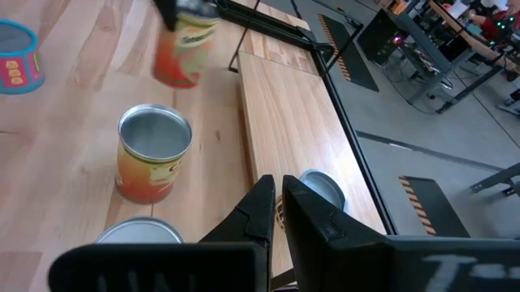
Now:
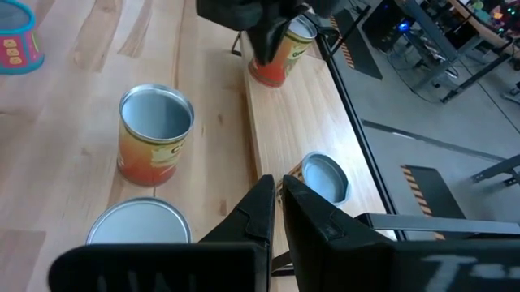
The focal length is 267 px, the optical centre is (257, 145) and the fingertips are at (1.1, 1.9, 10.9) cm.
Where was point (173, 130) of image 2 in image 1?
[170, 148]
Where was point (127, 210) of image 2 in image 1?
[125, 230]
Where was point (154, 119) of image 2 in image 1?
[152, 138]
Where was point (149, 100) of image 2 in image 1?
[147, 120]
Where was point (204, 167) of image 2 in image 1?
[202, 184]
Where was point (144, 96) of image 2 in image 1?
[142, 116]
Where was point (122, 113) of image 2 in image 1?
[120, 133]
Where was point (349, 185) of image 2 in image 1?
[347, 201]
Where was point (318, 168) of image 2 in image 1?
[315, 185]
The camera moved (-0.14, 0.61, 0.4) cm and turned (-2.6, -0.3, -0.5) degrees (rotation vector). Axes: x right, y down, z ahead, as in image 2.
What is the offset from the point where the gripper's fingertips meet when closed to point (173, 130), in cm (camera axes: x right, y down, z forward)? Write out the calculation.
In image 1: (170, 148)
Lens distortion: small
Corrected for the turn = (170, 148) rotated by (2.6, 0.3, 0.5) degrees = (172, 135)
Disparity in y = 135 - 130 = 5 px, too small to triangulate
Depth ≈ 25.9 cm
Right of the camera ≈ -8.3 cm
Down from the camera ≈ -1.5 cm
Offset = (right, down, depth) - fingertips = (-8.3, -1.5, 25.9) - (1.1, 1.9, 10.9) = (-9.4, -3.4, 15.0) cm
If I closed now, would that point be between the fingertips? no
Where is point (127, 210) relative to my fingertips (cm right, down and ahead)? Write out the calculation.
In image 1: (125, 230)
Lens distortion: small
Corrected for the turn = (125, 230) rotated by (2.6, 0.3, 0.5) degrees = (128, 216)
Disparity in y = 216 - 210 = 6 px, too small to triangulate
Depth ≈ 19.4 cm
Right of the camera ≈ -9.6 cm
Down from the camera ≈ 4.8 cm
Offset = (right, down, depth) - fingertips = (-9.6, 4.8, 19.4) - (1.1, 1.9, 10.9) = (-10.7, 2.9, 8.5) cm
If I closed now, would that point be between the fingertips? no
